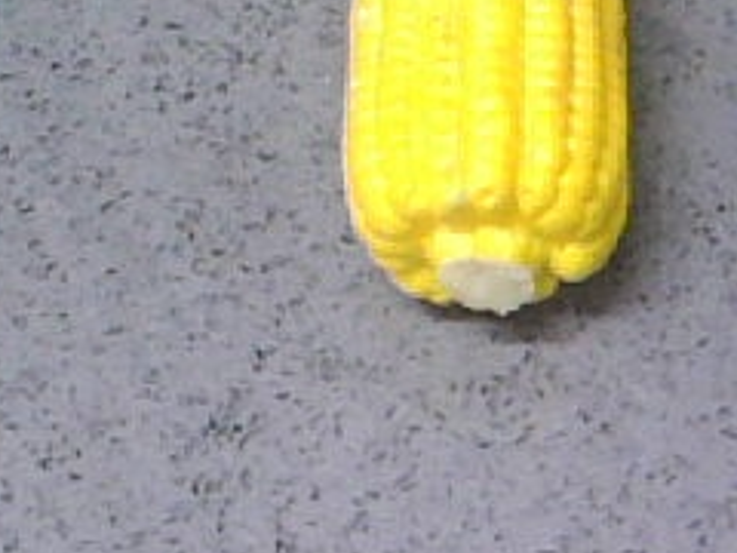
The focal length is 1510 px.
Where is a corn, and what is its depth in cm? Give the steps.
Location: (486, 81)
Edges: (354, 27), (624, 27)
Size in the image = 624 - 354 = 270 px
Physical size ≈ 4.9 cm
Distance = focal length * physical size / size in the image = 1510 * 4.9 / 270 = 27.4 cm
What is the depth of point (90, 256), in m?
0.29
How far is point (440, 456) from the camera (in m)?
0.27
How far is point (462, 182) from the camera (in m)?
0.25
